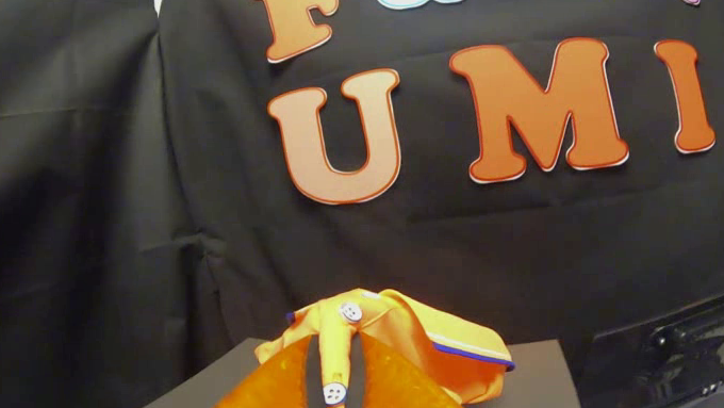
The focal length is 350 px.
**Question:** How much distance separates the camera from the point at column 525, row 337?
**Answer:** Roughly 729 mm from the viewpoint.

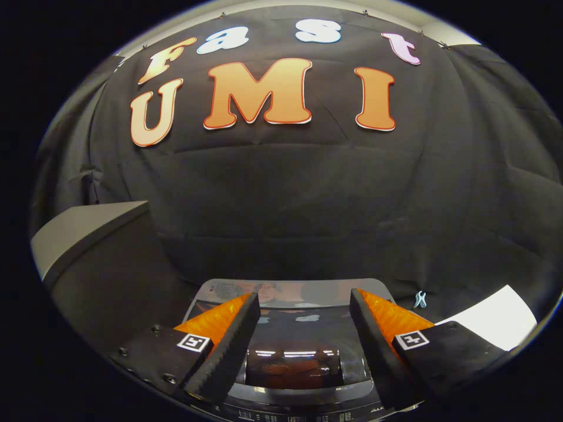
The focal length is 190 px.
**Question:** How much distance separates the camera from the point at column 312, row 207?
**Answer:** Roughly 658 mm from the viewpoint.

